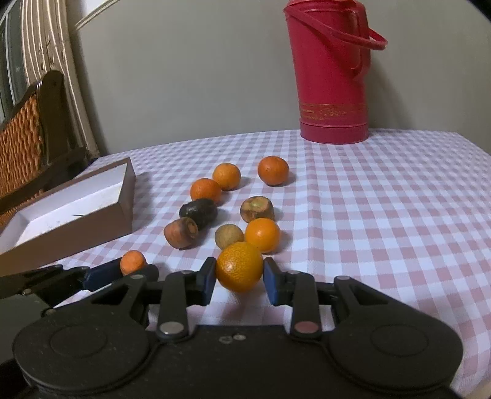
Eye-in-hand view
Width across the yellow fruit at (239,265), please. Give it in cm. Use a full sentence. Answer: Side to side, the width of the yellow fruit at (239,265) is about 2.8cm.
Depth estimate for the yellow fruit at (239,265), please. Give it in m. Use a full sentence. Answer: The depth of the yellow fruit at (239,265) is 0.130m.
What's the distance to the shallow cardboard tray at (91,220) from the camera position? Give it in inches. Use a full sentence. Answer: Measured from the camera, the shallow cardboard tray at (91,220) is 9.3in away.
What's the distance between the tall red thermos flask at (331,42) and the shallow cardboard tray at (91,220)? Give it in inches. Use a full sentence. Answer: The distance from the tall red thermos flask at (331,42) to the shallow cardboard tray at (91,220) is 18.1in.
